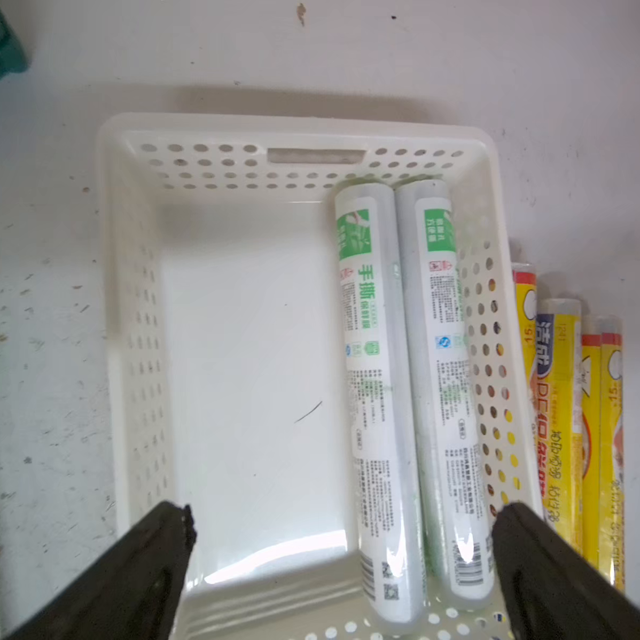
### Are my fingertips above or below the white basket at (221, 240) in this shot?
below

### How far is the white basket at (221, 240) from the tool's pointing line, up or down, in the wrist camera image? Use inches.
up 0.5

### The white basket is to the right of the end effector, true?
nope

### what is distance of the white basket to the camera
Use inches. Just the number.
11.1

